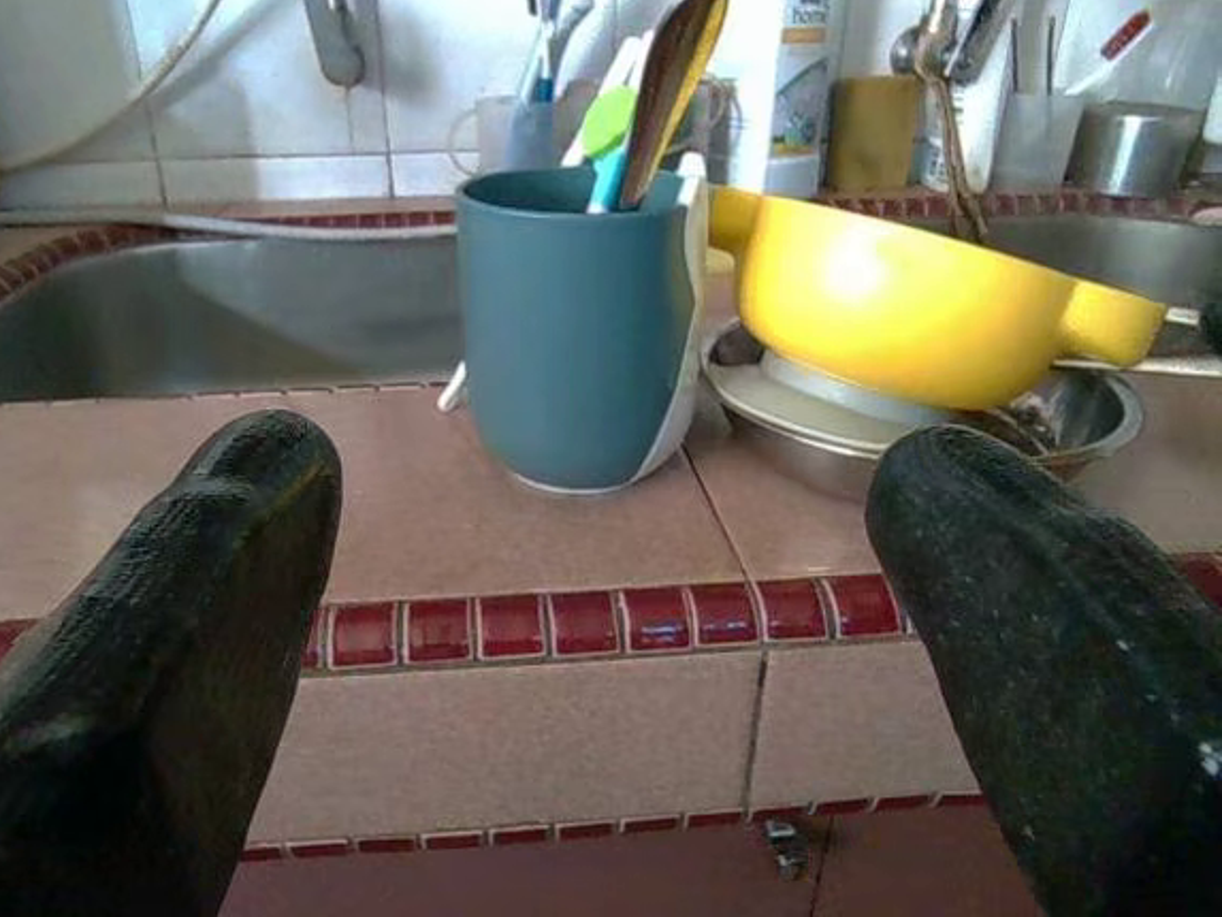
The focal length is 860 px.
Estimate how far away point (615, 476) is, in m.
0.286
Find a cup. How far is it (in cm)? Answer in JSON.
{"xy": [566, 329], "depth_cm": 25.6}
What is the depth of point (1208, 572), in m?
0.249
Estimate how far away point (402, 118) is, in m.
0.725
